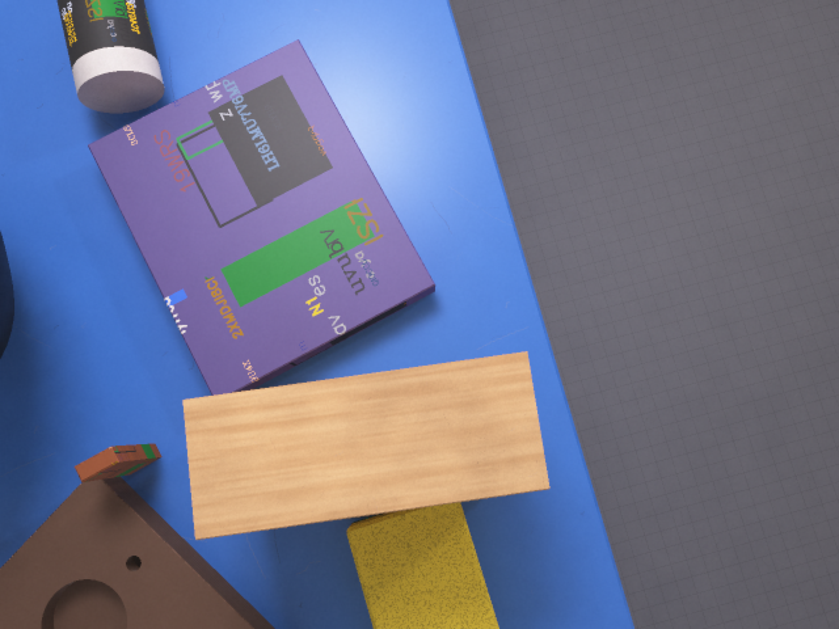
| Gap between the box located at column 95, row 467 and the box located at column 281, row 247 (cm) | 4.6 |
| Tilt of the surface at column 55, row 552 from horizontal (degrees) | 0 |
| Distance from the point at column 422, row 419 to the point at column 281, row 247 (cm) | 16.1 |
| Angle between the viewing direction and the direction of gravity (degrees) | 9 |
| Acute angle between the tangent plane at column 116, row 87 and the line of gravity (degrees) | 0 |
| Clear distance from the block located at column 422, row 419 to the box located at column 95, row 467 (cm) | 5.3 |
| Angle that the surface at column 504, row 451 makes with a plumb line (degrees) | 90 |
